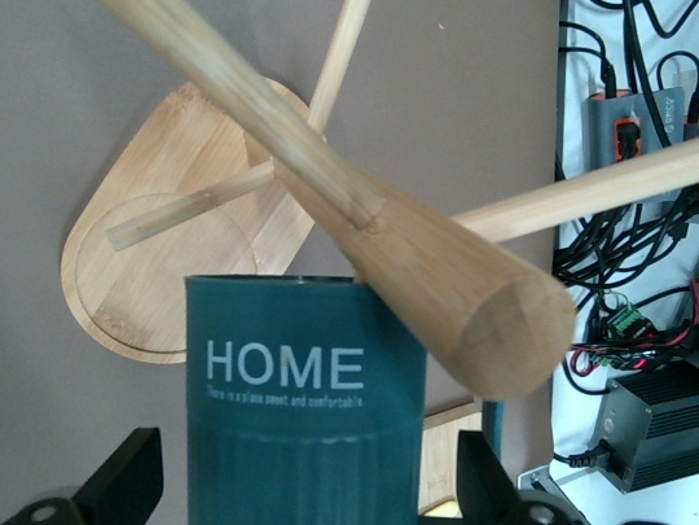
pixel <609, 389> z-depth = 22.1 inches
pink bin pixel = Pink bin not found
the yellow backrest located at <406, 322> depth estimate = No yellow backrest visible
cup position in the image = <302, 418>
